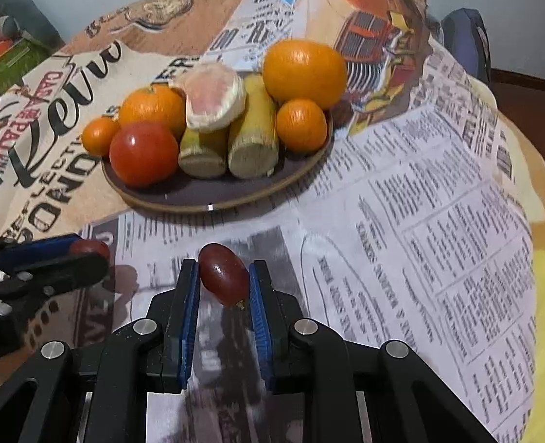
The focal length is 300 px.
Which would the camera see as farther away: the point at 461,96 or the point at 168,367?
point at 461,96

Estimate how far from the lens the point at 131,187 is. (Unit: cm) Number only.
19.4

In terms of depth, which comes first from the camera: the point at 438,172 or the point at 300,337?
point at 300,337

